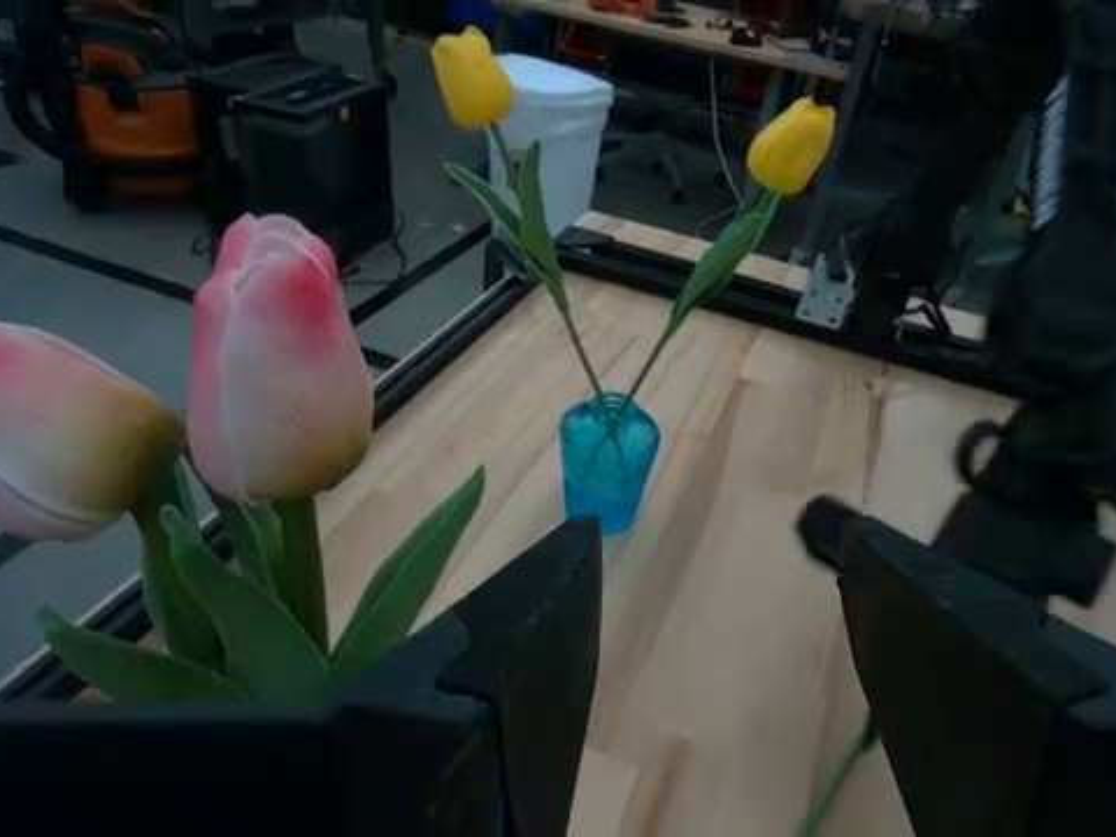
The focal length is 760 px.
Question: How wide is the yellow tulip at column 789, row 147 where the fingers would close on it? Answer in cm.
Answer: 3.1 cm

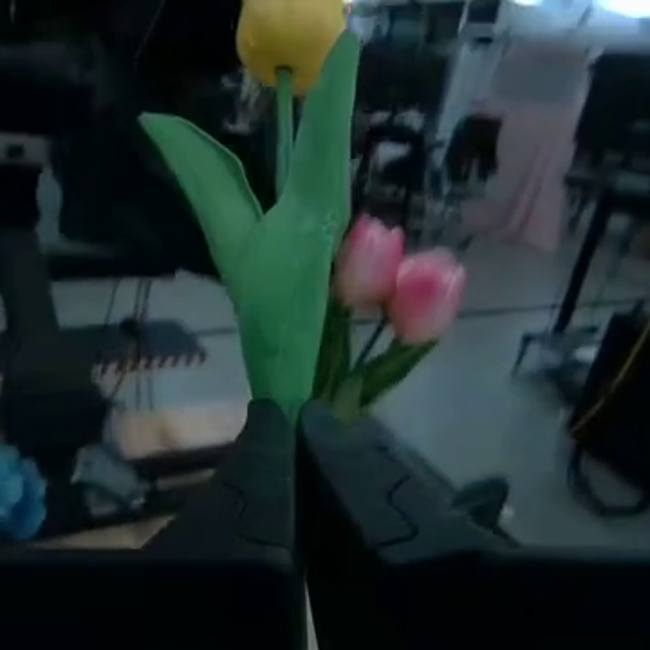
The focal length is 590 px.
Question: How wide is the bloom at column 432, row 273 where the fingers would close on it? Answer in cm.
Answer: 3.3 cm

